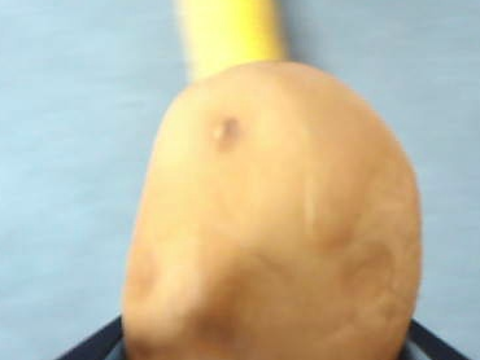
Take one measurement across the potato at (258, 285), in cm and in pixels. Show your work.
Real span ≈ 5.1 cm
Endpoints: (129, 258), (408, 317)
Span in the image = √((408 - 129)² + (317 - 258)²) = 285 px
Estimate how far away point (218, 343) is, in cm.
9.2
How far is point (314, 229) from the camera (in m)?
0.090
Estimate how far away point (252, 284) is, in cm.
9.0
